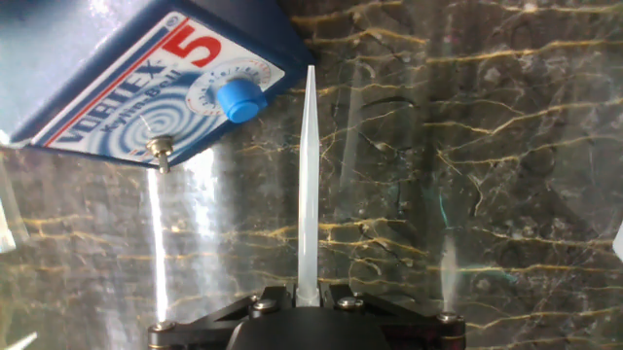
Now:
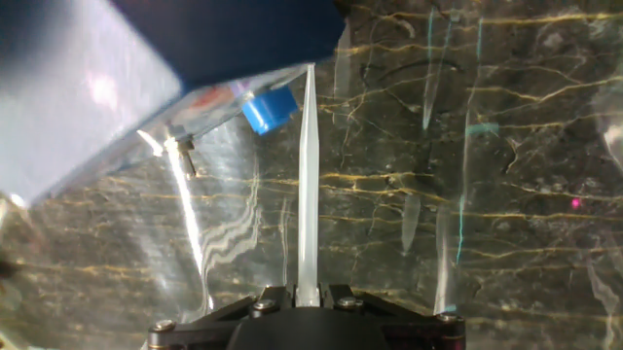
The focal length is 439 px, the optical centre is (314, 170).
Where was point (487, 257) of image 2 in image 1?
[472, 328]
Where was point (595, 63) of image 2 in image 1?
[532, 94]
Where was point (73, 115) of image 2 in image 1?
[69, 29]
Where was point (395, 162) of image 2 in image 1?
[368, 207]
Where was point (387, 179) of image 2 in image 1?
[361, 227]
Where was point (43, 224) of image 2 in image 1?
[13, 298]
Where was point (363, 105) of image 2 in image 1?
[334, 144]
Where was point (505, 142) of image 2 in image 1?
[468, 179]
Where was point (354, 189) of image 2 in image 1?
[329, 240]
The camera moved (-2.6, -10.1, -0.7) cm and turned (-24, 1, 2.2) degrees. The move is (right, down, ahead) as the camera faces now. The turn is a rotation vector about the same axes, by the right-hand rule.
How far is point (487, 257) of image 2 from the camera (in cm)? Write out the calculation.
In image 1: (472, 328)
Lens distortion: small
With the camera's turn undone = (472, 328) rotated by (24, -1, -2.2) degrees = (457, 132)
Parallax in y = 132 - 257 = -125 px
Pixels from centre = 132 - 170 = -38 px
Depth = (focal length * move down - pixels from centre * move ahead) / parallax = (439 * (-10.1) - (-38) * (-0.7)) / (-125) = (-4433.9 - 26.6) / (-125) = -4460.5 / (-125) = 35.7 cm
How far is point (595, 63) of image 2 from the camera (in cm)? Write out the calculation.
In image 1: (532, 94)
Lens distortion: small
With the camera's turn undone = (532, 94) rotated by (24, -1, -2.2) degrees = (555, -133)
Parallax in y = -133 - 63 = -196 px
Pixels from centre = -133 - 170 = -303 px
Depth = (focal length * move down - pixels from centre * move ahead) / parallax = (439 * (-10.1) - (-303) * (-0.7)) / (-196) = (-4433.9 - 212.1) / (-196) = -4646 / (-196) = 23.7 cm
